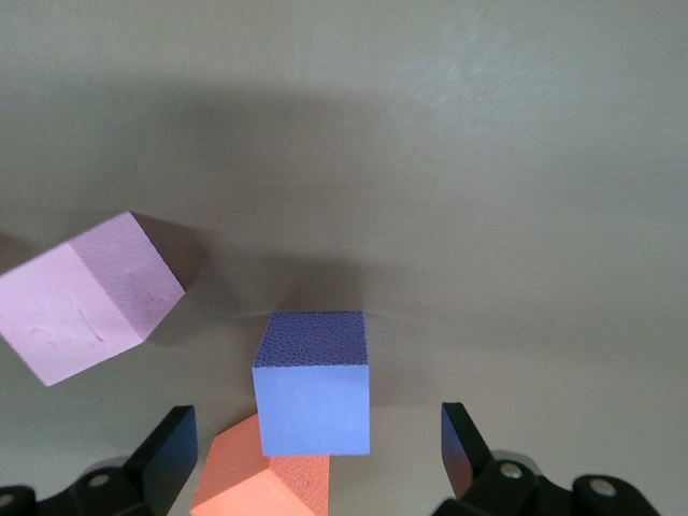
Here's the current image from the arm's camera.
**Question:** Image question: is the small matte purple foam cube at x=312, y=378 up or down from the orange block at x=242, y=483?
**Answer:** Up

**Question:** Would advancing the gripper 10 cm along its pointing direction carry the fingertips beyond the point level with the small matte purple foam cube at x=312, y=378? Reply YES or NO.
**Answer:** YES

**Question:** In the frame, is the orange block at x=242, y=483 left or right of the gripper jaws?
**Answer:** Left

